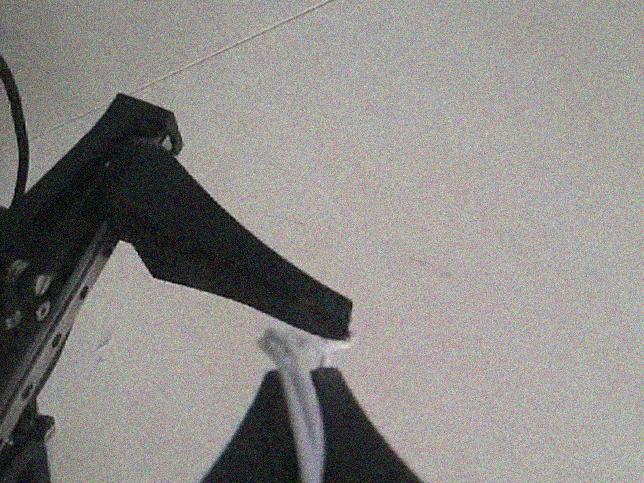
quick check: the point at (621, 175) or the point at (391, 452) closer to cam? point at (391, 452)
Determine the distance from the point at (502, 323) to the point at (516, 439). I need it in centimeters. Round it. 9
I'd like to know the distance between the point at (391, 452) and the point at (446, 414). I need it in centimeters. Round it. 43
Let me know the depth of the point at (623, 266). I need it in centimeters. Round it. 54
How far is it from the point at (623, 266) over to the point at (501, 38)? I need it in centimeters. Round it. 29
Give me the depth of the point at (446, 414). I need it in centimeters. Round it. 50
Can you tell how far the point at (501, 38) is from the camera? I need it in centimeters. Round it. 71
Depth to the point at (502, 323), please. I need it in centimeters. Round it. 53
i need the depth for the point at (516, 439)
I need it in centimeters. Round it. 48
